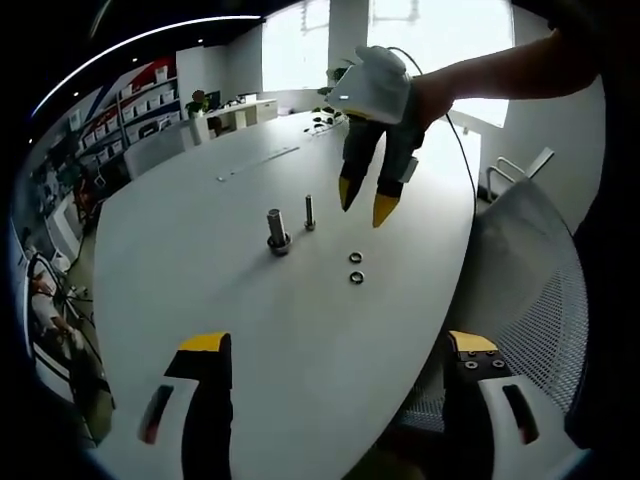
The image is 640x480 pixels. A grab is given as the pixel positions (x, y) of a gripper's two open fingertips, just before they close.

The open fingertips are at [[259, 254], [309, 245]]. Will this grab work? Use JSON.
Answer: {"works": false, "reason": "misses"}

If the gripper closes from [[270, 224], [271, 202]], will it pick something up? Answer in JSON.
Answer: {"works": false, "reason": "misses"}

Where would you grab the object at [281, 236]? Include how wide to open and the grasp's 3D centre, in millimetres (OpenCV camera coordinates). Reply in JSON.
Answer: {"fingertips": [[256, 234], [297, 225]], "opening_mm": 59, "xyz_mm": [-78, -21, 292]}

